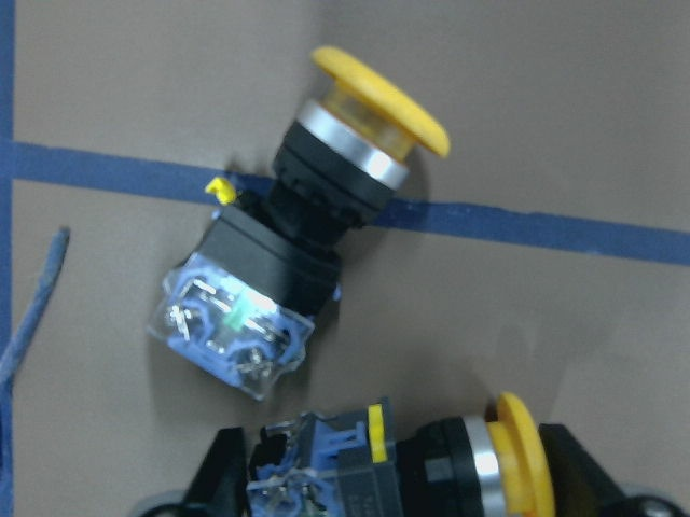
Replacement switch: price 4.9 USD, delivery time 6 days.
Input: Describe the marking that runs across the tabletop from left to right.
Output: a blue line
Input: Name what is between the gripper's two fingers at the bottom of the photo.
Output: a push-button switch
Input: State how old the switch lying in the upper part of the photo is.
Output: can't tell from the photo
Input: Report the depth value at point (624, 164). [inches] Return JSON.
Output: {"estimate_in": 5.7}
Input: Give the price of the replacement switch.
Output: 4.9 USD
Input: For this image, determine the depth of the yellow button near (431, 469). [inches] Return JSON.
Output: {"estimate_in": 5.1}
